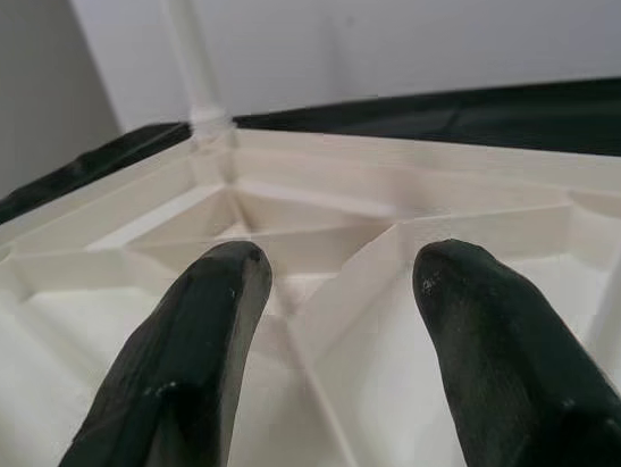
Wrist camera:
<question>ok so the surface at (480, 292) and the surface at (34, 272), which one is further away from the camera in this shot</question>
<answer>the surface at (34, 272)</answer>
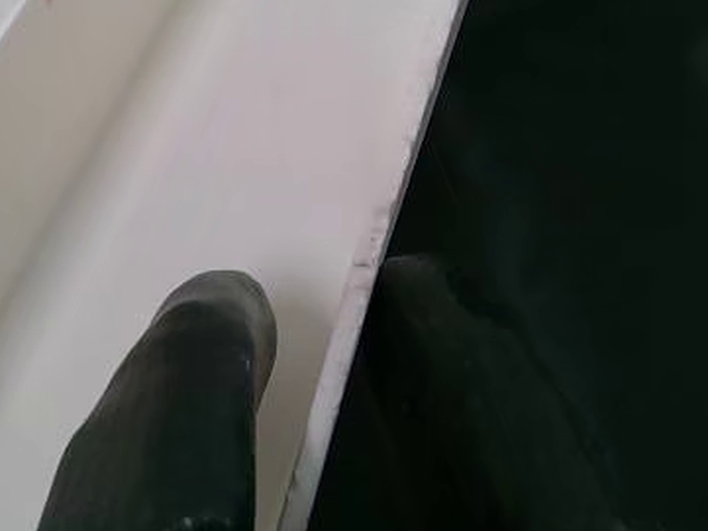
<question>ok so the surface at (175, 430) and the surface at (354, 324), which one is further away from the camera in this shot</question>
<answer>the surface at (354, 324)</answer>
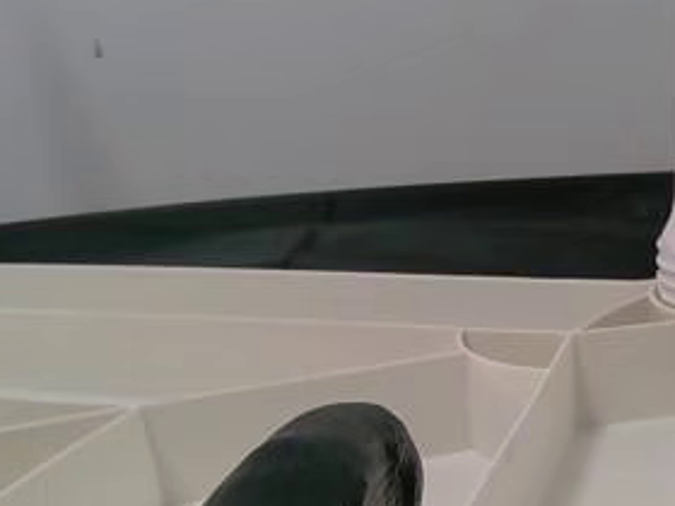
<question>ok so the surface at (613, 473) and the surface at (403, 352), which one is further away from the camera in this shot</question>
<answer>the surface at (403, 352)</answer>
